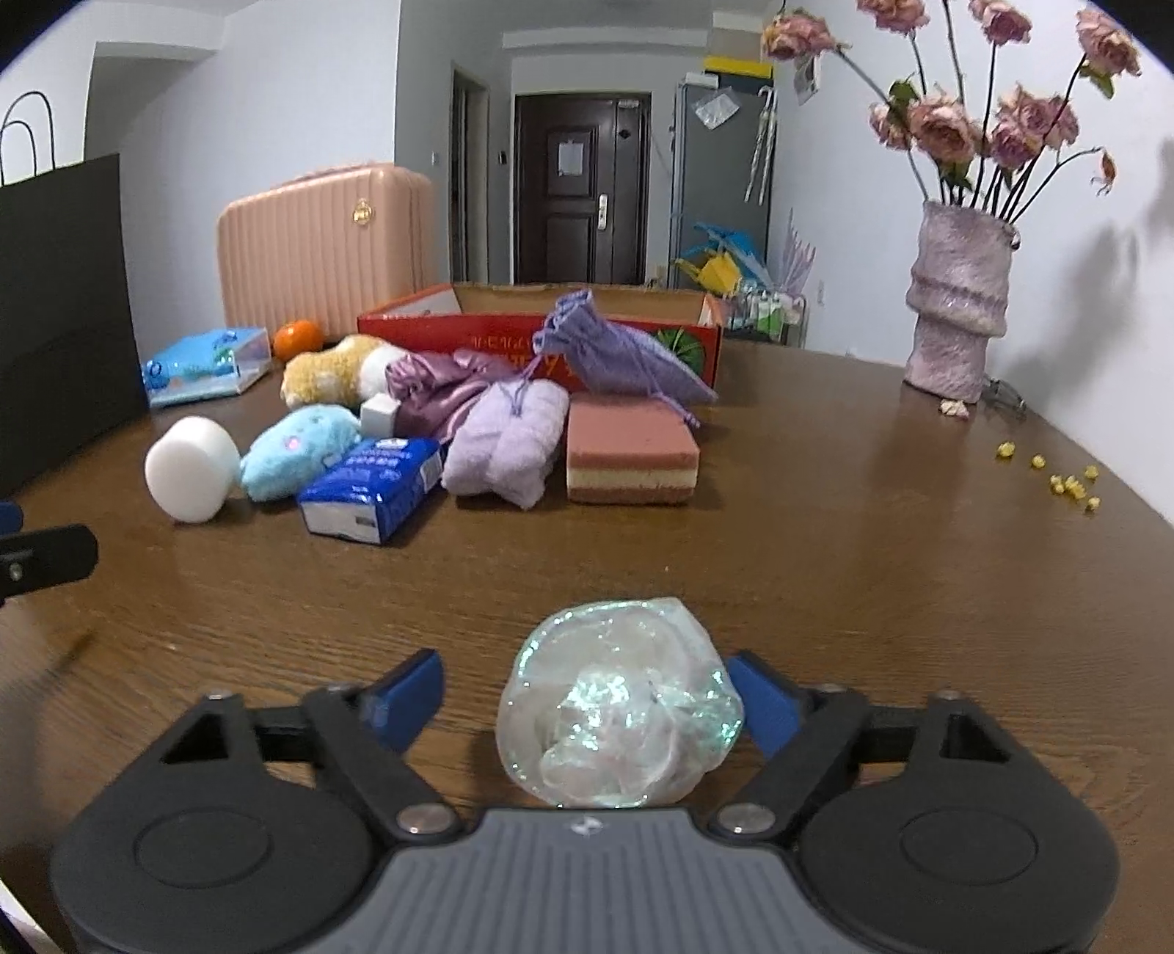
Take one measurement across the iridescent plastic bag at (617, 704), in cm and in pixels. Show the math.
Actual span ≈ 5.9 cm
Endpoints: (498, 712), (739, 697)
Span in pixels = √((739 − 498)² + (712 − 697)²) = 241 px
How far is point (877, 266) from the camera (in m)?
1.22
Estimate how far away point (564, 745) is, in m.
0.12
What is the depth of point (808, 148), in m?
1.75
